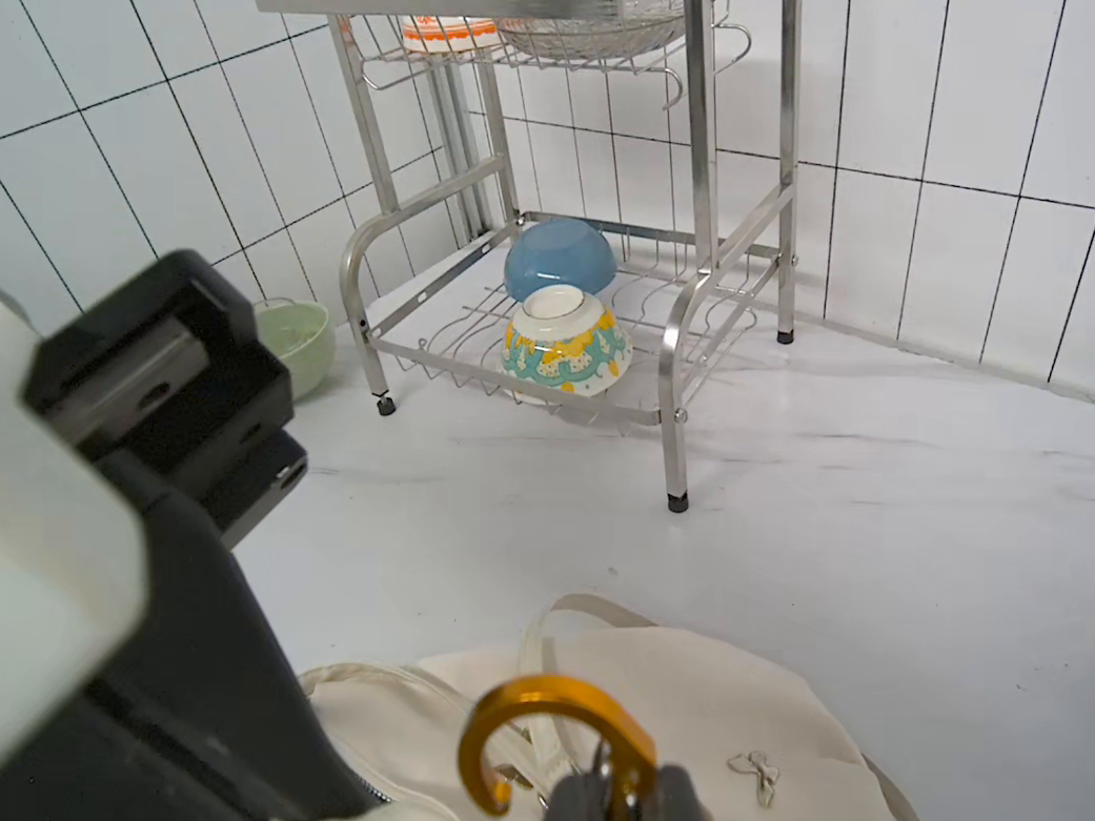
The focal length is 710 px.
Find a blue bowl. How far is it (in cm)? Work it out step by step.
Pixel: (560, 250)
Opposite edges: (506, 263), (611, 253)
Size in the image = sqrt((611 - 506)^2 + (263 - 253)^2) = 105 px
Actual size: about 10.1 cm
Depth = focal length * actual size / size in the image = 710 * 10.1 / 105 = 68.3 cm
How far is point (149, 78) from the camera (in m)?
0.657
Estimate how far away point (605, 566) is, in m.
0.507
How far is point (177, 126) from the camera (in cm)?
68.8
